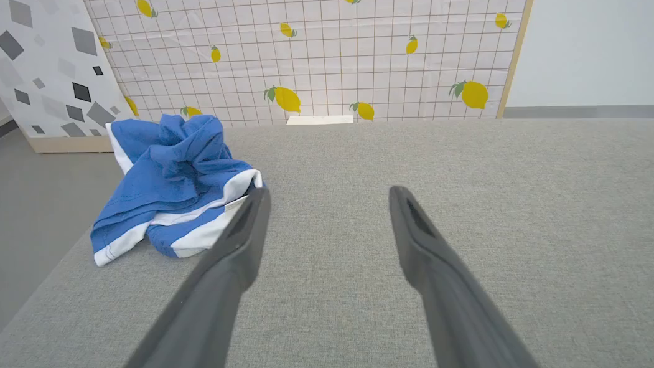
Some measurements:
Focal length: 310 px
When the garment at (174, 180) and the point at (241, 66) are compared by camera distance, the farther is the point at (241, 66).
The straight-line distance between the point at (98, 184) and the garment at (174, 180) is 970 millimeters.
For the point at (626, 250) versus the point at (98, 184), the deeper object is the point at (98, 184).
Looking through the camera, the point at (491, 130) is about 445 millimeters away.
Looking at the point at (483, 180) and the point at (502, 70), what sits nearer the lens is the point at (483, 180).
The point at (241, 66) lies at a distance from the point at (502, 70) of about 777 millimeters.
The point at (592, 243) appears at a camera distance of 267 millimeters.
